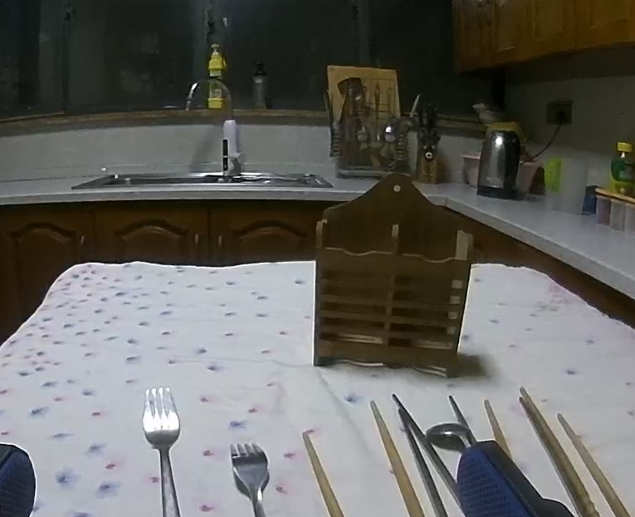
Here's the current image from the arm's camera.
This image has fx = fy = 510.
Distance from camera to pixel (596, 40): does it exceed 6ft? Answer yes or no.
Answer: no
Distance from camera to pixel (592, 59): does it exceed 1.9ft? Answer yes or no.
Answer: yes
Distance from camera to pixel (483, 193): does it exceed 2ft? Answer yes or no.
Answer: yes
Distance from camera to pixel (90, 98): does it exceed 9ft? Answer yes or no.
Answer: no
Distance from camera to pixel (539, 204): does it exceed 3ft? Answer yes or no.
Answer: yes
